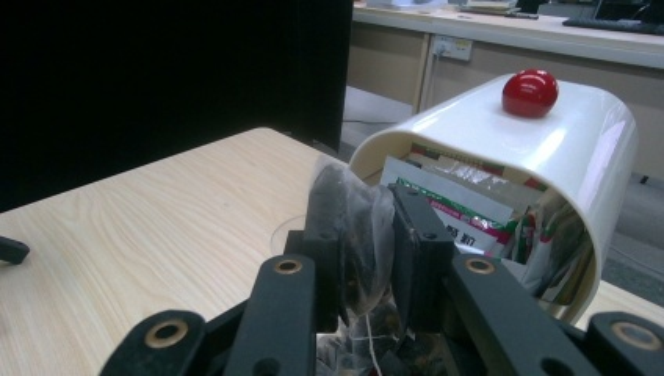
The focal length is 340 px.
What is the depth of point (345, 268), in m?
0.088
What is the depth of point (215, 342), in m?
0.063
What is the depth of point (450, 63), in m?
1.478
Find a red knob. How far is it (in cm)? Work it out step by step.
Location: (530, 91)
Opposite edges: (525, 116), (535, 70)
Span in the image = sqrt((535 - 525)^2 + (116 - 70)^2) = 47 px
Physical span ≈ 2.4 cm
Distance = focal length * physical span / span in the image = 340 * 2.4 / 47 = 17.4 cm
